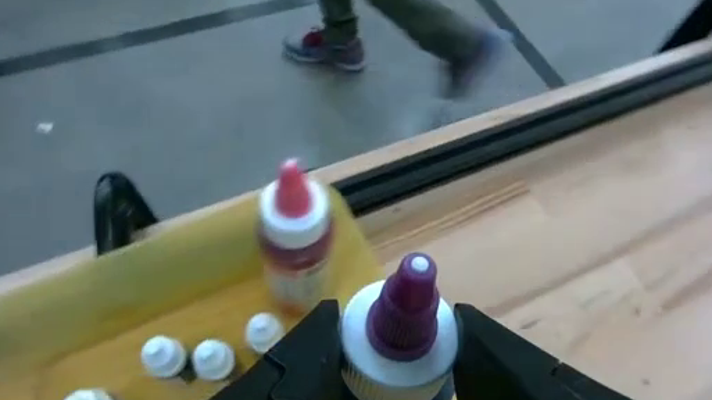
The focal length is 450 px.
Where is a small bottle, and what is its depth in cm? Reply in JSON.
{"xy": [294, 202], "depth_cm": 17.6}
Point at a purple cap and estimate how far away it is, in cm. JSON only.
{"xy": [401, 317], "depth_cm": 8.6}
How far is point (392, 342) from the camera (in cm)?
9.1
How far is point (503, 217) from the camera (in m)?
0.30
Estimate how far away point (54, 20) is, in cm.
153.0
